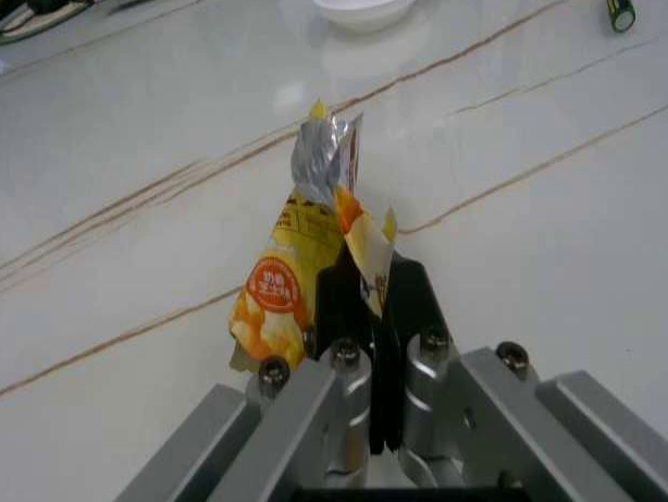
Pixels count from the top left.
Query: is the spot at pixel <598, 449> closer than 1.2 in to the camera
(yes/no)
Result: no
Query: is the spot at pixel <417, 142> closer than 4.9 in to the camera
(yes/no)
Result: no
Query: is the spot at pixel <514, 244> closer than 3 in to the camera
(yes/no)
Result: no
Query: is the spot at pixel <173, 272> closer than 20 in to the camera
(yes/no)
Result: yes
Query: is the spot at pixel <175, 185> closer than 4 in to the camera
(yes/no)
Result: no
